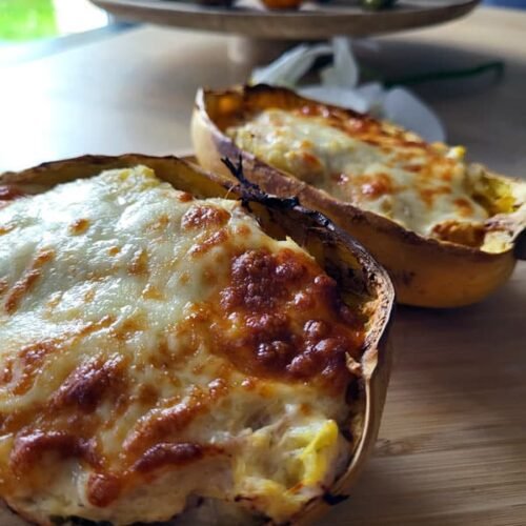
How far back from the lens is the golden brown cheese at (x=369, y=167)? 53.5 cm
